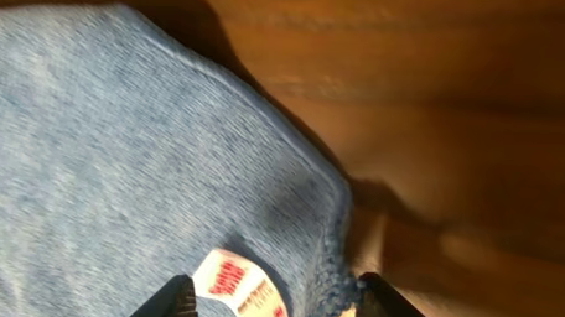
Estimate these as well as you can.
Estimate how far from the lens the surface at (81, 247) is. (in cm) About 15.2 centimeters.
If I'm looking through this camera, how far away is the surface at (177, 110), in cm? About 11.6 centimeters.
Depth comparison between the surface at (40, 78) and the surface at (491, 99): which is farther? The surface at (40, 78).
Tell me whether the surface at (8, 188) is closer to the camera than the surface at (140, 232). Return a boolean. False
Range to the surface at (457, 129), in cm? About 8.6 centimeters.
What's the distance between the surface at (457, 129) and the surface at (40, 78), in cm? About 13.4 centimeters.
